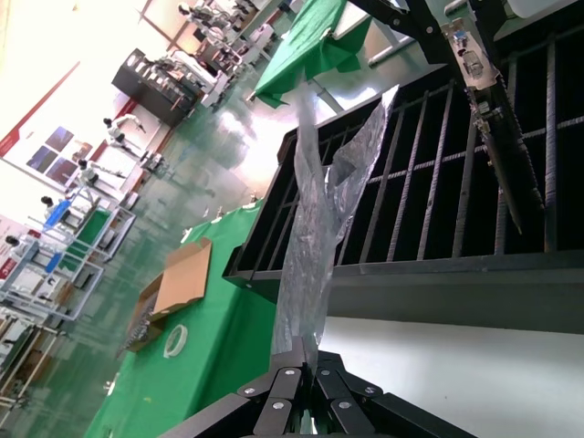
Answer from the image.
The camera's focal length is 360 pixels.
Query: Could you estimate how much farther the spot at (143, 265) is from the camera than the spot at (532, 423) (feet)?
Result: ~14.3 feet
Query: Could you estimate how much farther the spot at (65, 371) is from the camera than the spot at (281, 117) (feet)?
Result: ~2.7 feet
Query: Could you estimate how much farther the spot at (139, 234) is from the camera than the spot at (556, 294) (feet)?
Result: ~18.0 feet
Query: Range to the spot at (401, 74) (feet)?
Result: ~7.7 feet
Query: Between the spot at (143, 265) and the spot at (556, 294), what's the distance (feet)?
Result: ~16.2 feet
